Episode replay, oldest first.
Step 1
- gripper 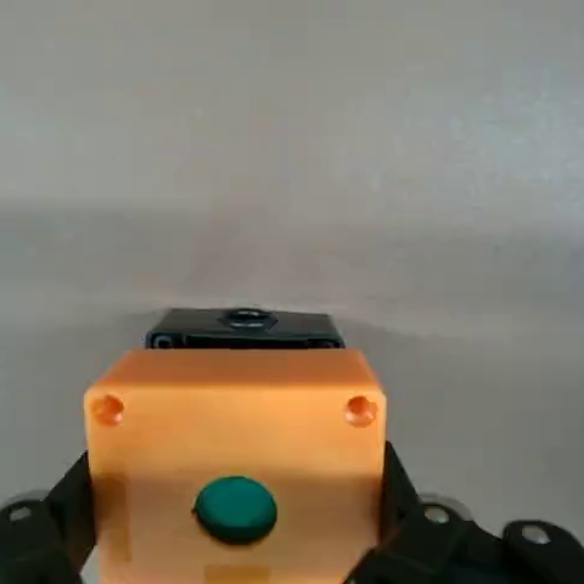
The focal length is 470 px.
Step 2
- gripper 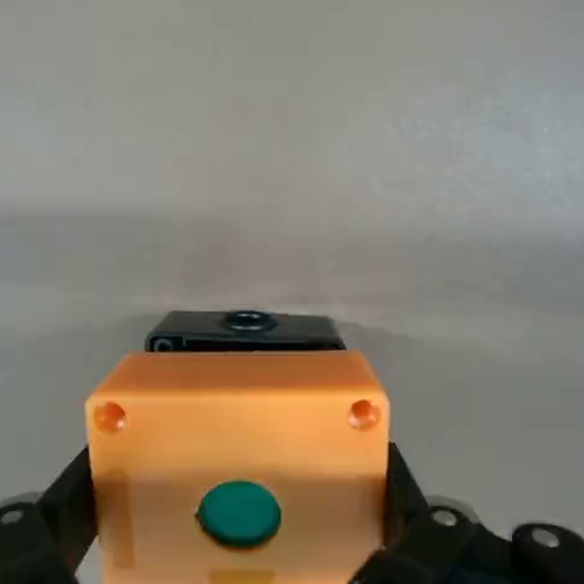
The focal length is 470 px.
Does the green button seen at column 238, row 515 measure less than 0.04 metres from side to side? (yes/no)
yes
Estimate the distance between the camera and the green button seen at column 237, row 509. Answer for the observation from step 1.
0.120 metres
